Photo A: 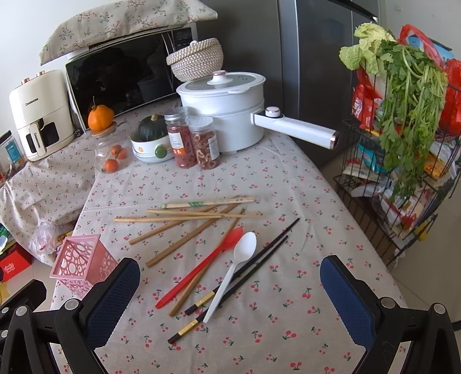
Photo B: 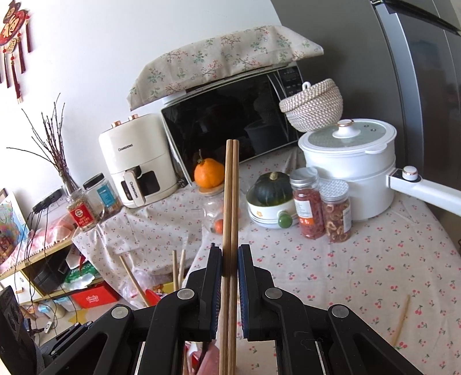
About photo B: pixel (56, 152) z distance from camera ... 71.4 centimetres
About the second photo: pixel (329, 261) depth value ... 37.1 centimetres
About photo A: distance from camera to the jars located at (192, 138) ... 47.8 centimetres
